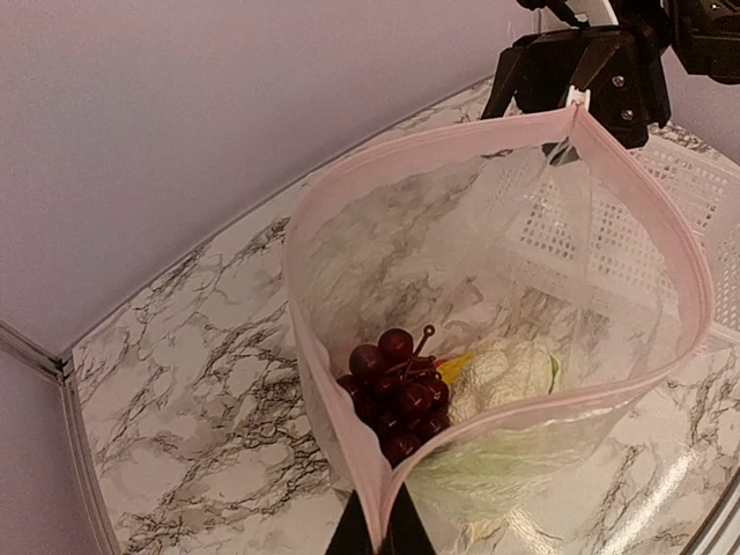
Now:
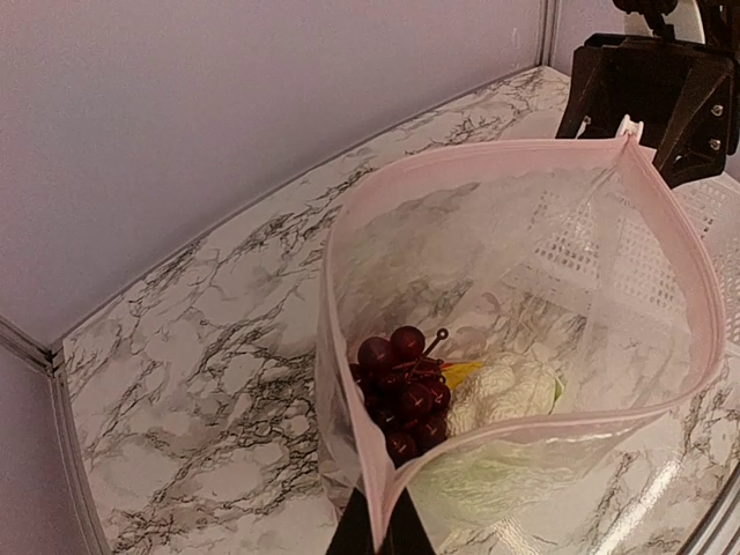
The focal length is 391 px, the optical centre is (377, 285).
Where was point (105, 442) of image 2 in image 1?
[115, 447]
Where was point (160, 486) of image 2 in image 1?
[169, 488]
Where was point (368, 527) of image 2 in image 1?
on the gripper
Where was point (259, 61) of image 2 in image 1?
[253, 67]
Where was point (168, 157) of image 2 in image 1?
[168, 166]
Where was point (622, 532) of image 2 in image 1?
[631, 529]
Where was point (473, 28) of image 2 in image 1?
[467, 23]
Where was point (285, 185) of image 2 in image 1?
[285, 188]
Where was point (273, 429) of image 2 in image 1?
[278, 430]
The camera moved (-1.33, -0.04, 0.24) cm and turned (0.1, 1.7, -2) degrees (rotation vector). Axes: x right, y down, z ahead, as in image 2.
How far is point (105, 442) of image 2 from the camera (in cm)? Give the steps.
Same point in image 1: (115, 447)
Lens distortion: too large to triangulate
Depth by eye ≈ 38.9 cm
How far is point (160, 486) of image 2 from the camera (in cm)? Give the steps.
Same point in image 1: (169, 488)
Lens distortion: too large to triangulate
Depth by eye ≈ 35.5 cm
